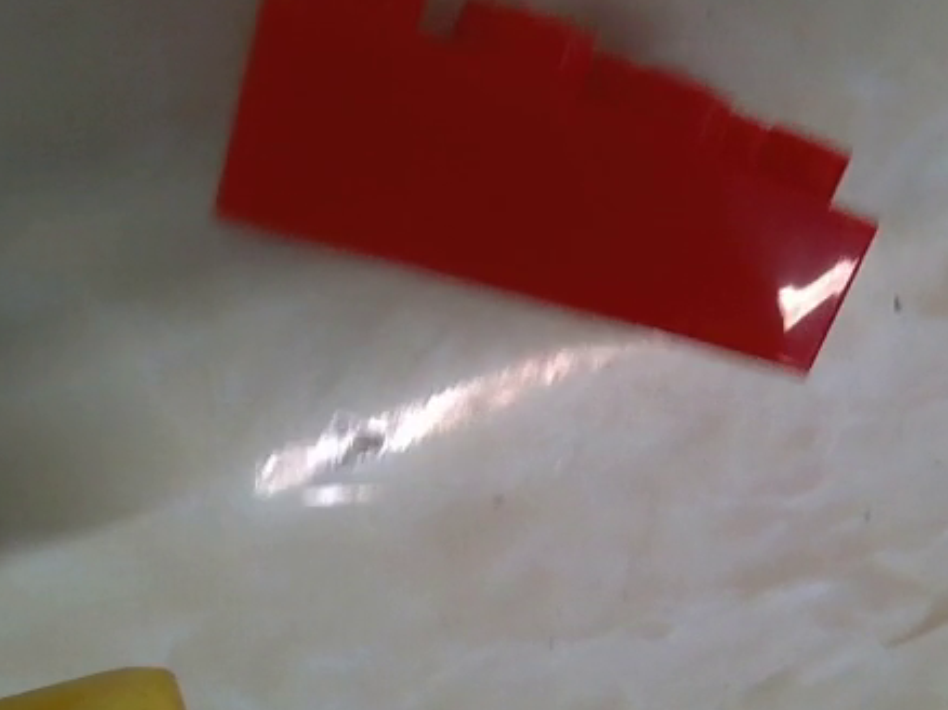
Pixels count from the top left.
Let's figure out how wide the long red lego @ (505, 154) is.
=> 2.4 cm.
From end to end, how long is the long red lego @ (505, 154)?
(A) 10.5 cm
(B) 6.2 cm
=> (B)
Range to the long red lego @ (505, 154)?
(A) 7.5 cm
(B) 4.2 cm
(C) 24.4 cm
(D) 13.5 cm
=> (A)
